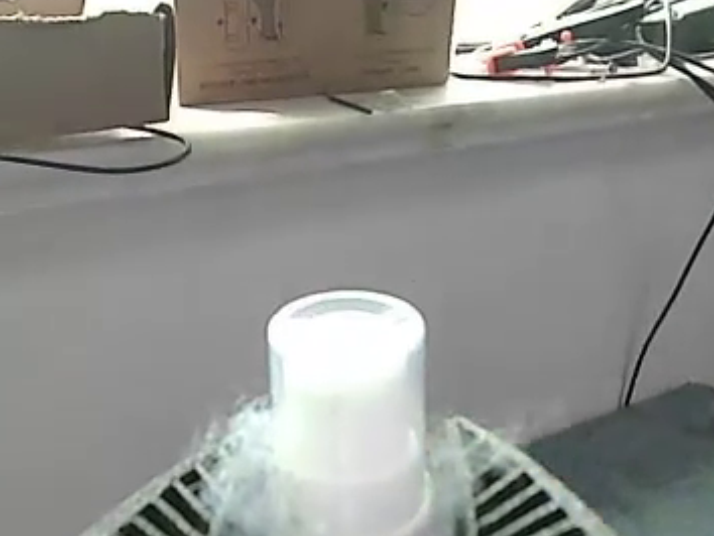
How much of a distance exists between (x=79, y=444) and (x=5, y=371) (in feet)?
0.198

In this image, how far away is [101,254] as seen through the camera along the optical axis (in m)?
0.452

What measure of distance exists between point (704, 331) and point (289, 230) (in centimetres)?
41.3

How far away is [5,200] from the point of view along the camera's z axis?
39.5cm

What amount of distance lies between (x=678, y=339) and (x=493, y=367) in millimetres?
193

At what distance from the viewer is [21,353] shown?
1.453 feet

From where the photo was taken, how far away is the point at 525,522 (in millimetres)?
106

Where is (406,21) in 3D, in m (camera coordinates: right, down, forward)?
(0.029, -0.146, 0.550)

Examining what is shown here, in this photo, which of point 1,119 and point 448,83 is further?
point 448,83

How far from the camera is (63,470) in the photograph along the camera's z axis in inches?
18.61

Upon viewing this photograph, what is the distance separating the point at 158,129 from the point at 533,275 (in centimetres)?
31.2

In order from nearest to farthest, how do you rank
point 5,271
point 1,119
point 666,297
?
point 1,119 → point 5,271 → point 666,297

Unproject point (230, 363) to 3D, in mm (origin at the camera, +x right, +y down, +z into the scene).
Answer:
(-72, 55, 515)

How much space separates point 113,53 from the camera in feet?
1.272

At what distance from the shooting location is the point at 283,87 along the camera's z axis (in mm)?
519

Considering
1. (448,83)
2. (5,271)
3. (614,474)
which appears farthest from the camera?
(614,474)

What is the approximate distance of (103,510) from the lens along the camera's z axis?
492mm

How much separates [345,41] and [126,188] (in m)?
0.164

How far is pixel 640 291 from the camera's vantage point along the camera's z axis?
708 mm

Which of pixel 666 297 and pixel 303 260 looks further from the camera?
pixel 666 297

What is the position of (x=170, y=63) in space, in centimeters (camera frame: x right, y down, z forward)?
(-8.2, -8.9, 40.0)

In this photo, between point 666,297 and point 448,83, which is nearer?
point 448,83

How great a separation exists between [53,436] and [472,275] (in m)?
0.285
